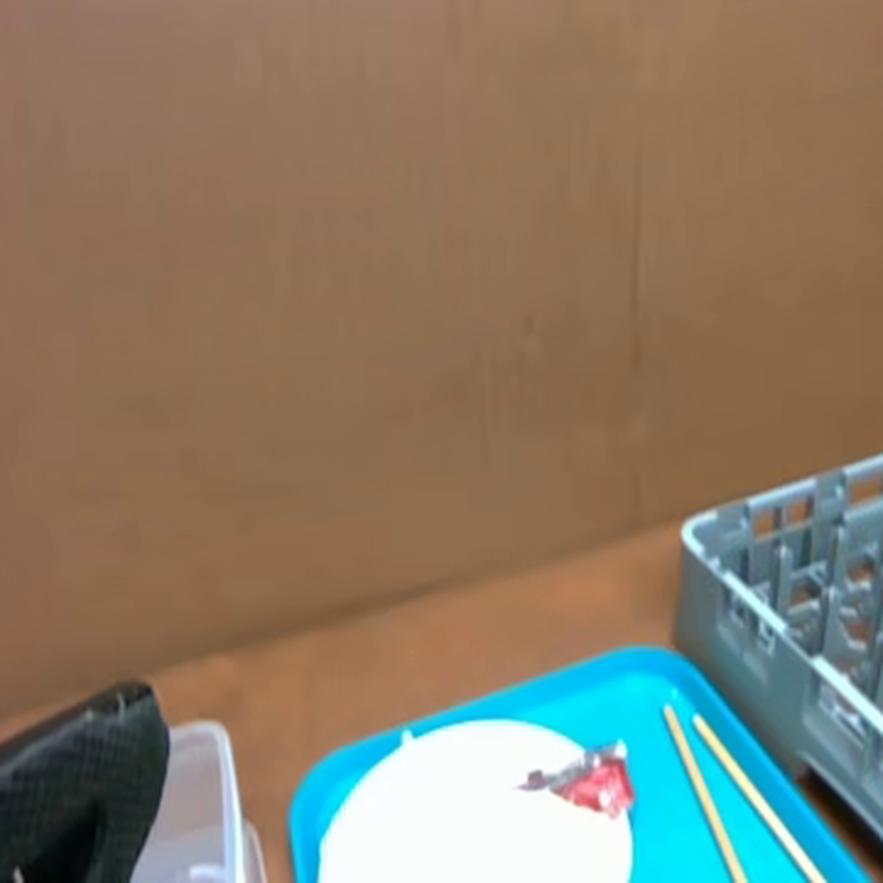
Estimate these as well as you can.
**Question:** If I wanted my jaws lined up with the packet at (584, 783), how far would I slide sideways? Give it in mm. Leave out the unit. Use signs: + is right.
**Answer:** 21

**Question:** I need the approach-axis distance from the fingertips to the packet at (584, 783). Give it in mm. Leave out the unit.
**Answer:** 281

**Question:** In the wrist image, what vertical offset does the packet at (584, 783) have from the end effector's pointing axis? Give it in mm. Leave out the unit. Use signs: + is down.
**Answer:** 335

